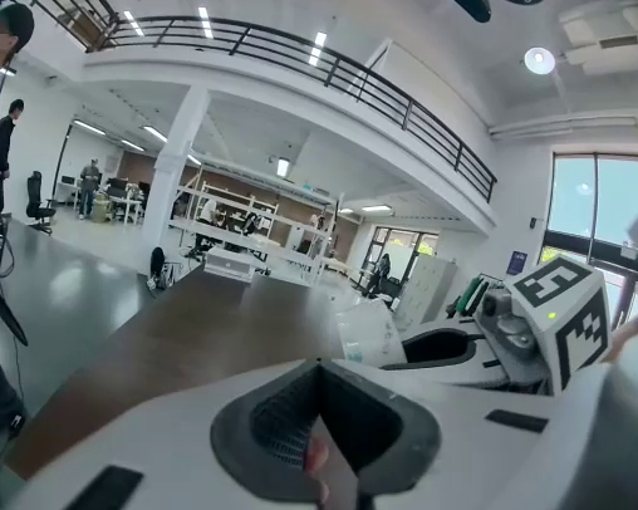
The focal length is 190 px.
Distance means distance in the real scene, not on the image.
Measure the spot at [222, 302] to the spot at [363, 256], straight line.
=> around 5.72 meters
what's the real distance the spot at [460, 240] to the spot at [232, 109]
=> around 5.69 meters
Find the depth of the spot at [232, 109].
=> around 2.73 meters
